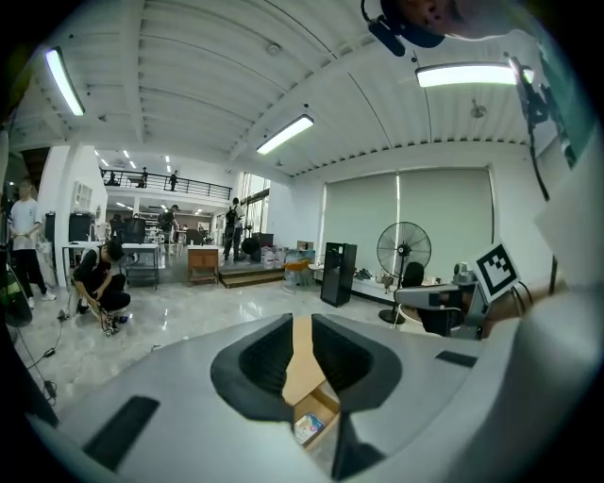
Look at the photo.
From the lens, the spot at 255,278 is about 3.060 m away.
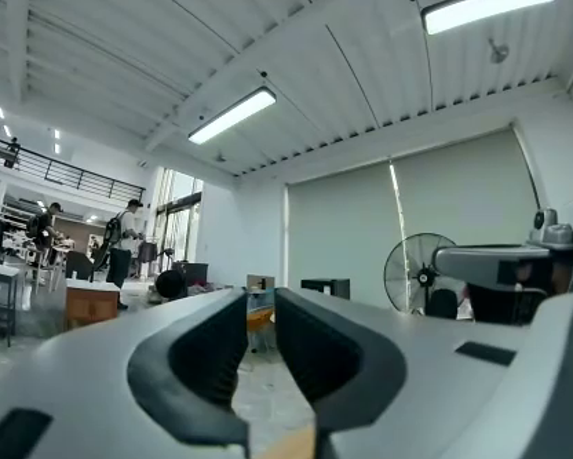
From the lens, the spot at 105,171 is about 3.794 m away.
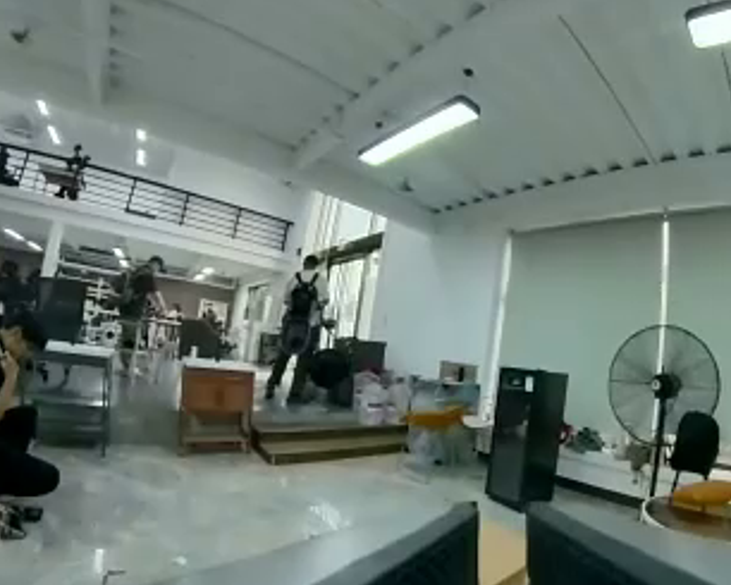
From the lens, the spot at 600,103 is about 1.885 m away.
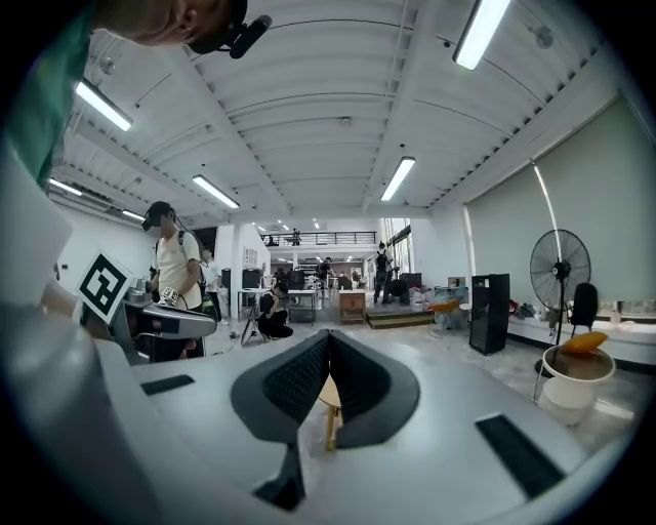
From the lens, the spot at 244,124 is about 1.355 m away.
